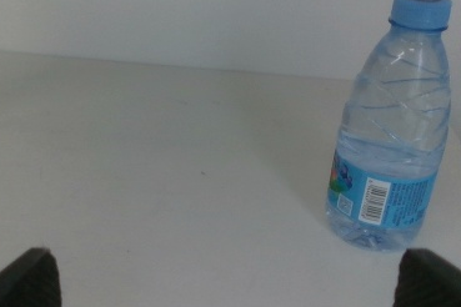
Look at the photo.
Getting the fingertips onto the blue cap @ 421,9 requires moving 0.114 m right, 0.027 m up and 0.218 m forward.
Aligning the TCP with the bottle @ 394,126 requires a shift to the right.
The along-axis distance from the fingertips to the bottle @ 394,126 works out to 0.224 m.
